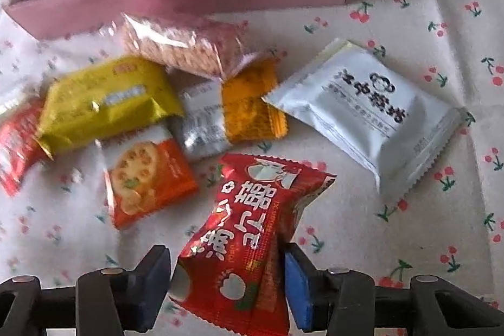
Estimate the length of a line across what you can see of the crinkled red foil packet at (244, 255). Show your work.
True size ≈ 6.2 cm
Edges: (224, 329), (273, 157)
Size in pixels = √((273 - 224)² + (329 - 157)²) = 179 px
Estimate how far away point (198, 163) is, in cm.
21.5
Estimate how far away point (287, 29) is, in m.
0.232
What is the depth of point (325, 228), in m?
0.183
